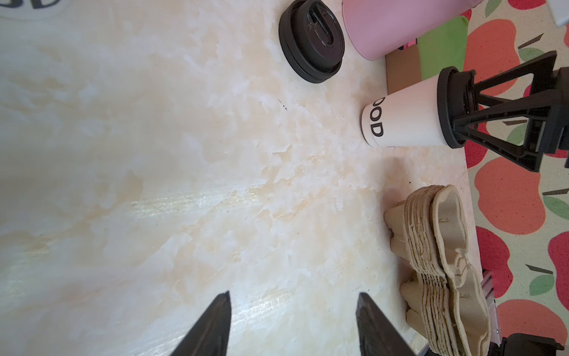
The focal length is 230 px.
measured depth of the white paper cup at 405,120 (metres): 0.274
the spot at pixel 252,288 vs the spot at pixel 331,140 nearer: spot at pixel 252,288
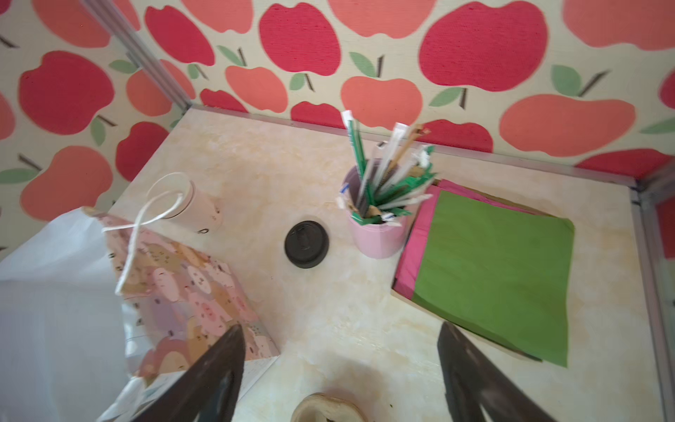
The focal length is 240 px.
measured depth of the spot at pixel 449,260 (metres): 0.386
